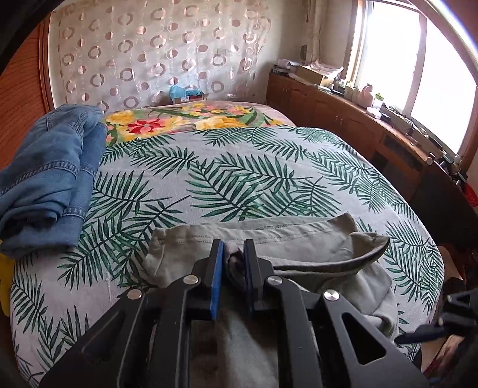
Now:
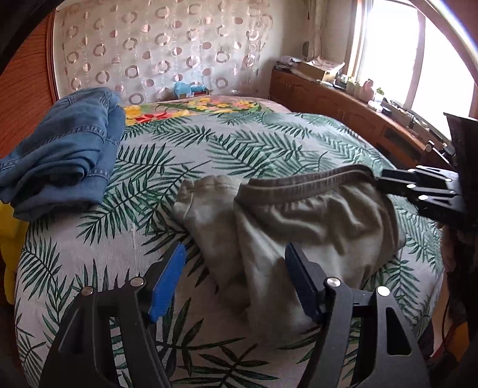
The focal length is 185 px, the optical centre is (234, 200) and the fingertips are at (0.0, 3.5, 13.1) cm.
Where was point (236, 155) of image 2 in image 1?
[218, 189]
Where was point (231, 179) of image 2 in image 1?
[206, 229]
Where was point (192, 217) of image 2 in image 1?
[162, 276]
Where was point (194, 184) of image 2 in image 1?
[166, 233]
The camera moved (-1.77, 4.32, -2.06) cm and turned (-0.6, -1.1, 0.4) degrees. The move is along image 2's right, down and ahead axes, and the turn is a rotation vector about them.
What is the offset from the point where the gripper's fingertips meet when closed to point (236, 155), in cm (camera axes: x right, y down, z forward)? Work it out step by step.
In image 1: (218, 189)
Lens distortion: small
Corrected for the turn = (218, 189) rotated by (0.6, 1.1, -0.4) degrees = (221, 187)
Parallax in y = 187 - 155 = 32 px
Pixels from centre = 187 - 200 = -13 px
Depth = (focal length * move down - pixels from centre * move ahead) / parallax = (185 * 4.32 - (-13) * (-2.06)) / 32 = (799.2 - 26.78) / 32 = 772.42 / 32 = 24.1 cm
Right of the camera = (x - centre x) * depth / focal length = (236 - 234) * 24.1 / 185 = 0.3 cm
Down from the camera = (y - centre y) * depth / focal length = (155 - 200) * 24.1 / 185 = -5.9 cm
From the fingertips = (right, down, depth) - fingertips = (0.3, -5.9, 24.1) - (0.0, 3.5, 13.1) = (0.3, -9.4, 11.0) cm
Is that point where the fingertips would close? no
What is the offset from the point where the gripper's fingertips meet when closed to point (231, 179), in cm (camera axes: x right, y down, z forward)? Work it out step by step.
In image 1: (206, 229)
Lens distortion: small
Corrected for the turn = (206, 229) rotated by (0.6, 1.1, -0.4) degrees = (210, 227)
Parallax in y = 227 - 179 = 48 px
Pixels from centre = 227 - 200 = 27 px
Depth = (focal length * move down - pixels from centre * move ahead) / parallax = (185 * 4.32 - 27 * (-2.06)) / 48 = (799.2 - (-55.62)) / 48 = 854.82 / 48 = 17.8 cm
Right of the camera = (x - centre x) * depth / focal length = (231 - 234) * 17.8 / 185 = -0.3 cm
Down from the camera = (y - centre y) * depth / focal length = (179 - 200) * 17.8 / 185 = -2.0 cm
From the fingertips = (right, down, depth) - fingertips = (-0.3, -2.0, 17.8) - (0.0, 3.5, 13.1) = (-0.3, -5.5, 4.7) cm
Is that point where the fingertips would close? no
